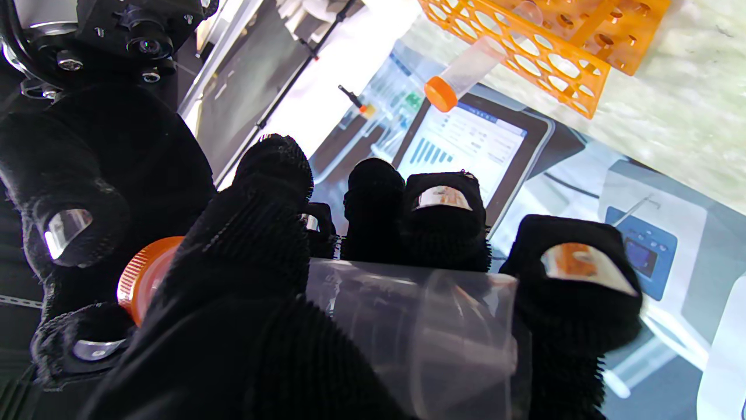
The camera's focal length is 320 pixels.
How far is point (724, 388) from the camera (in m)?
0.40
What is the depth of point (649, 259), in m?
0.49
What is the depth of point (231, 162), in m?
1.45
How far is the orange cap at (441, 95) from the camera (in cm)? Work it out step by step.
Actual size ≈ 3.3 cm
Edges: (427, 81), (453, 107)
Size in the image = √((453 - 427)² + (107 - 81)²) = 37 px
Depth = focal length × actual size / size in the image = 320 × 3.3 / 37 = 28.5 cm
